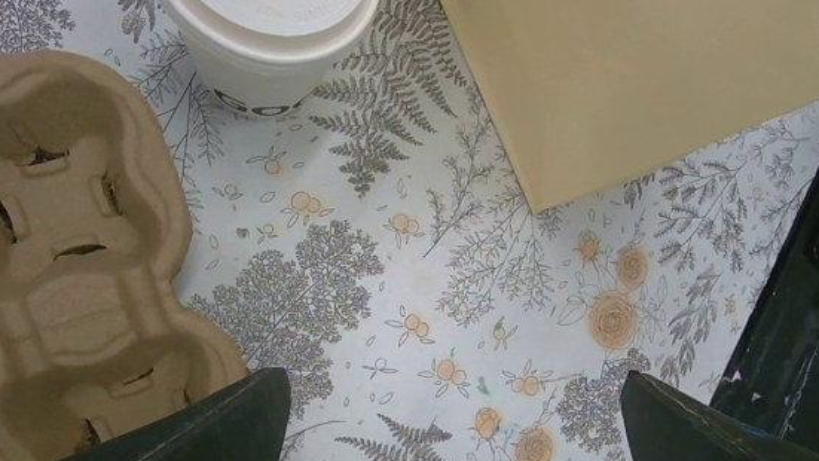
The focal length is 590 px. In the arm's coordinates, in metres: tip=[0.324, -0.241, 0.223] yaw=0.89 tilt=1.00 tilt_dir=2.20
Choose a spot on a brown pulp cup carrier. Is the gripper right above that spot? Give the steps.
Brown pulp cup carrier: at (104, 354)
Going straight down, the gripper lands at: (327, 368)
Gap right in the picture ≈ -0.102 m
Gap up in the picture ≈ 0.007 m
Picture right, in the arm's axes = (cos(yaw), sin(yaw)) = (cos(0.89), sin(0.89)) = (0.629, 0.777)
Picture up, in the arm's axes = (-sin(yaw), cos(yaw)) = (-0.777, 0.629)
Move = gap right * picture right + gap up * picture up = -0.102 * (0.629, 0.777) + 0.007 * (-0.777, 0.629) = (-0.070, -0.075) m
New position = tip + move = (0.324, -0.241) + (-0.070, -0.075) = (0.254, -0.316) m
Length of the move = sqrt((-0.070)^2 + (-0.075)^2) = 0.103 m
Lined up (within 0.02 m)? 0.103 >= 0.02, so no
